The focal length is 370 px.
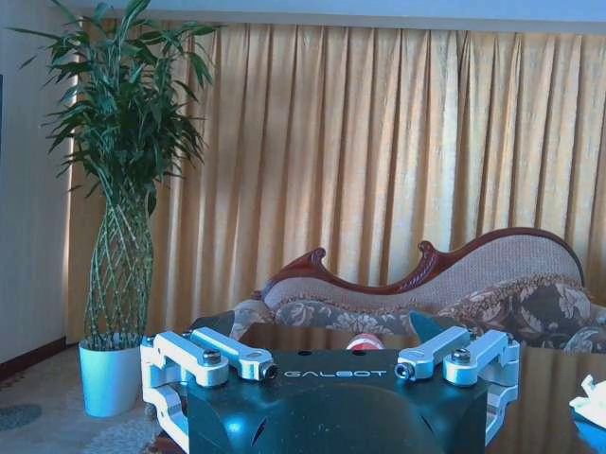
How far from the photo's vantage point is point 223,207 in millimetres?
2586

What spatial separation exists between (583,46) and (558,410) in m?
2.792

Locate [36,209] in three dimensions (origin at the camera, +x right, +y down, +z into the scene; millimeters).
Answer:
(-1704, -137, 2352)

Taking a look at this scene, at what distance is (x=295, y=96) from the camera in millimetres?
2529

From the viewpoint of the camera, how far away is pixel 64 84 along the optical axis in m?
2.488

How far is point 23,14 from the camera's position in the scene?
85.26 inches

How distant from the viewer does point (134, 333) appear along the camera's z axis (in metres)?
1.962

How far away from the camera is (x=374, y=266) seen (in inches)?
98.65

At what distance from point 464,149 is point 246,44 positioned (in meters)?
1.637

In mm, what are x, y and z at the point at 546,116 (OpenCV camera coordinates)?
(1601, -755, 2440)

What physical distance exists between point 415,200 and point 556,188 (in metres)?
0.928

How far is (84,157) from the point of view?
6.106ft

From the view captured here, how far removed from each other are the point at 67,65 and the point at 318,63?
1.472 meters

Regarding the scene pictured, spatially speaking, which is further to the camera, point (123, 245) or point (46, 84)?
point (46, 84)

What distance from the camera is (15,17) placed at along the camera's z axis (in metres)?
2.118

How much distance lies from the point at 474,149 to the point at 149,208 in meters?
2.079

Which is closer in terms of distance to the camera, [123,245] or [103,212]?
[123,245]

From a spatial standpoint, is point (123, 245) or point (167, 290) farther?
point (167, 290)

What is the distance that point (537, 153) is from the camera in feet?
8.003

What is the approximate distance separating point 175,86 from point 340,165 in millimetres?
1258

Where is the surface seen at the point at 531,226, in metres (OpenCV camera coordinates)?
(1.468, -0.029, 2.389)
